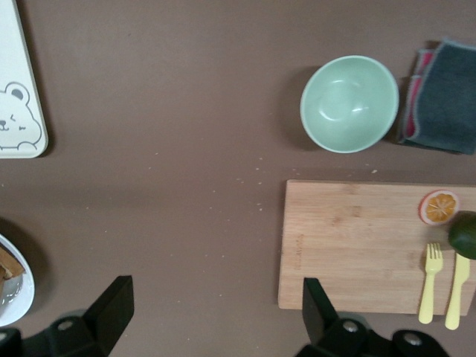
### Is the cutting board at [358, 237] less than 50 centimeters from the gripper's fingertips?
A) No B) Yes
B)

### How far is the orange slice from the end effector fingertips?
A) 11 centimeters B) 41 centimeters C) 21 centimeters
B)

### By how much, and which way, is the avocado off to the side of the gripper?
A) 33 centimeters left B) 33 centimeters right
B)

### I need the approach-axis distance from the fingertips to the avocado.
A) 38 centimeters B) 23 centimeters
B)

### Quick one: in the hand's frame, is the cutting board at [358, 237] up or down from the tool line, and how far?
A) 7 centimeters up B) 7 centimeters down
B)

